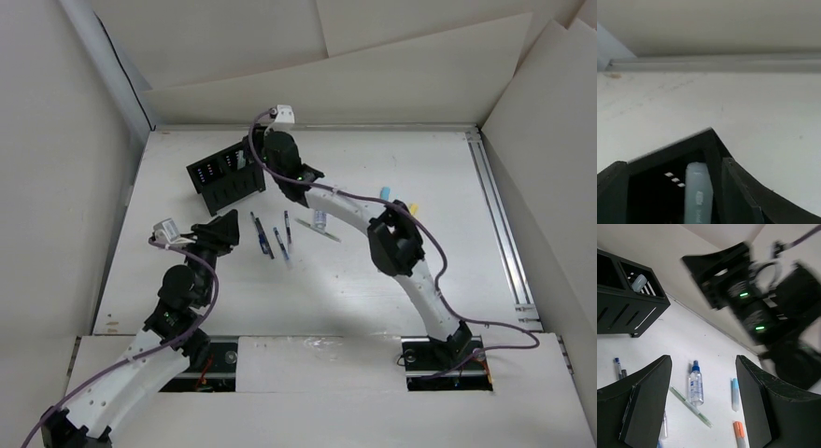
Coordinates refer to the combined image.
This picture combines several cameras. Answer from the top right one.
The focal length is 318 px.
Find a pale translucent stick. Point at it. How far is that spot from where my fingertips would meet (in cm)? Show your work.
Where the fingertips would meet: at (674, 166), depth ~ 14.9 cm
Pale translucent stick: at (697, 206), depth ~ 25.5 cm
Forward = object depth - fingertip depth = 25.5 - 14.9 = 10.6 cm
Right of the fingertips ~ 1.5 cm
Down from the fingertips ~ 4.6 cm
Straight-line distance = sqrt(forward**2 + right**2 + down**2) = sqrt(10.6**2 + 1.5**2 + 4.6**2) = 11.7 cm
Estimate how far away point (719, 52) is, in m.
0.528
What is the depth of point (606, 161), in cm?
47.4
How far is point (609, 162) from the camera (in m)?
0.472
